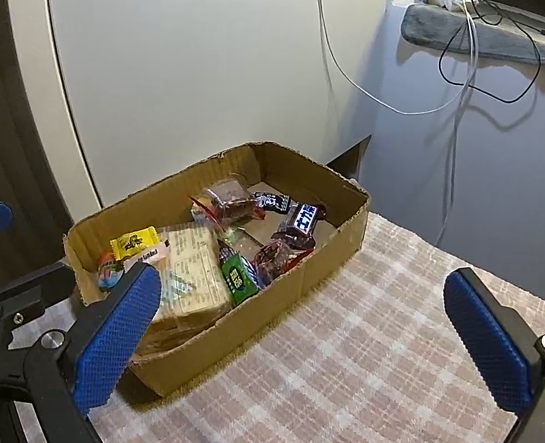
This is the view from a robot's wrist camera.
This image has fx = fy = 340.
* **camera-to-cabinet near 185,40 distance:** 333 millimeters.
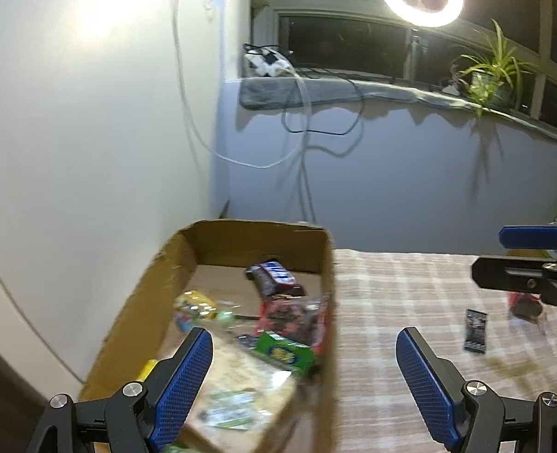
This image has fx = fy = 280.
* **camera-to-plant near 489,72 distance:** 517 millimeters.
